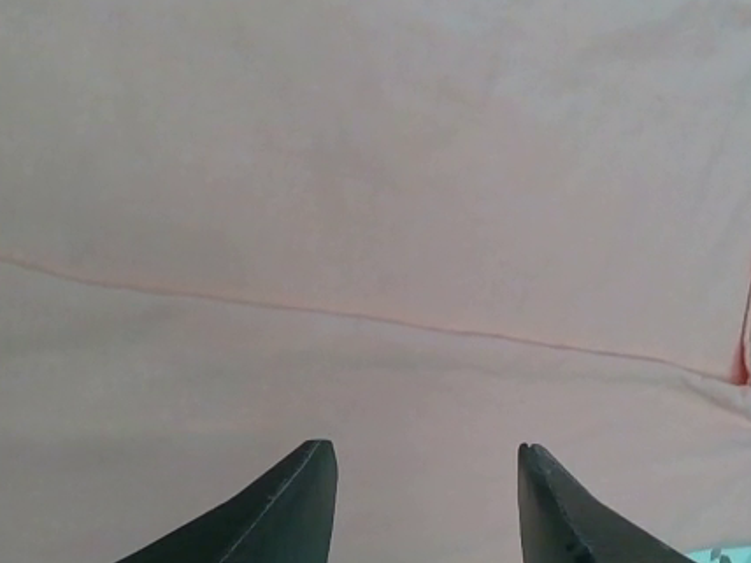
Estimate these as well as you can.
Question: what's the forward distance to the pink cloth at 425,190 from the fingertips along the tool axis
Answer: ~15.5 cm

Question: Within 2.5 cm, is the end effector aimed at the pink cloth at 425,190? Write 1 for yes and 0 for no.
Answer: 0

